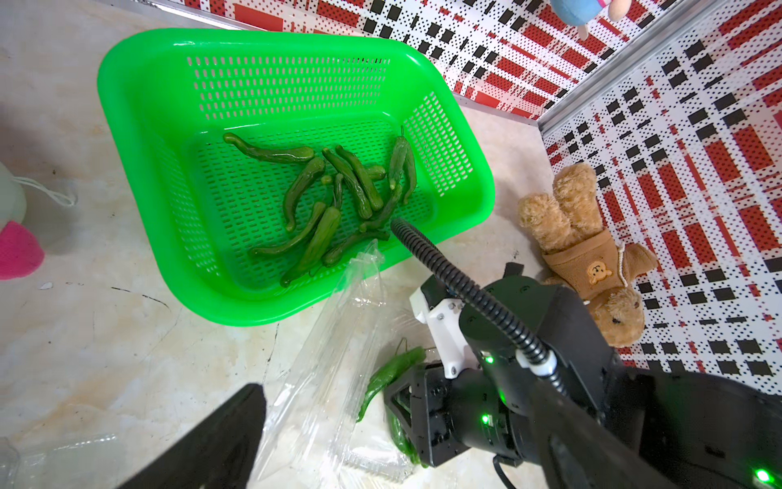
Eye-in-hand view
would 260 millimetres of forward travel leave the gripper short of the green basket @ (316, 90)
yes
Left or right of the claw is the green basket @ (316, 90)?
The answer is left.
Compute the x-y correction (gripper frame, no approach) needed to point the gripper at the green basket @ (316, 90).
The gripper should go 105 millimetres left and 91 millimetres up.
